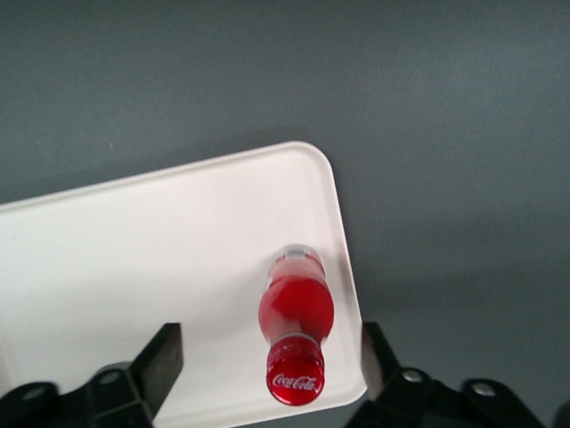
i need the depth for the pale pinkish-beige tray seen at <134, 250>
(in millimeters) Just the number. 309
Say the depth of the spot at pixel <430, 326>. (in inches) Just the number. 12.8
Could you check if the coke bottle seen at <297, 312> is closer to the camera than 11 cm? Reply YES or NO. NO.
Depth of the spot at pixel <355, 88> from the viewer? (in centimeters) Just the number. 29.7
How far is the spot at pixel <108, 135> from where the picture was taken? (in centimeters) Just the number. 29.8
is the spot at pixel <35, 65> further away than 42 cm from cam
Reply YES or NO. NO.
